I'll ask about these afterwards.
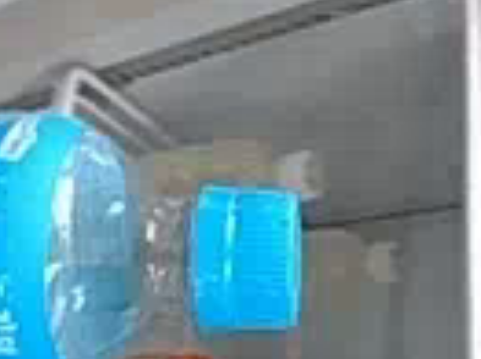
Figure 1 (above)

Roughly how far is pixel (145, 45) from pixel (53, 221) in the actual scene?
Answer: ~392 mm
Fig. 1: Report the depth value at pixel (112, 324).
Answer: ~167 mm
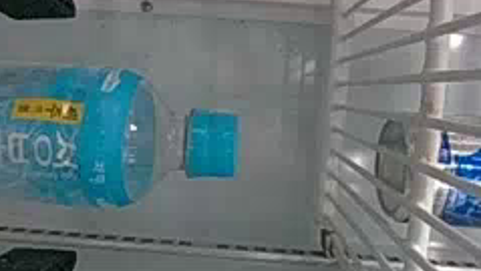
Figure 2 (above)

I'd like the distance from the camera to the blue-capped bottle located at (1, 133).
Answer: ~172 mm
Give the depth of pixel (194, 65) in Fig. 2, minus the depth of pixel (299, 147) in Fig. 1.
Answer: -292 mm
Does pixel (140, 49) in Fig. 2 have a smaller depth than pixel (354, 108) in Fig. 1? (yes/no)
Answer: yes
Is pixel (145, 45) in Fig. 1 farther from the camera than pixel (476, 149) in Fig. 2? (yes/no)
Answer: yes
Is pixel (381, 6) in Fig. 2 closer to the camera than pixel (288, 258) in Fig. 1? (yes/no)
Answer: no
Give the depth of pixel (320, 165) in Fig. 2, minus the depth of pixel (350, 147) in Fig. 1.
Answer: -286 mm
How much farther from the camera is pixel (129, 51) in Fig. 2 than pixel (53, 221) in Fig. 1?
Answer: 185 mm
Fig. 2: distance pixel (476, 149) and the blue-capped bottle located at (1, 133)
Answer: ~196 mm
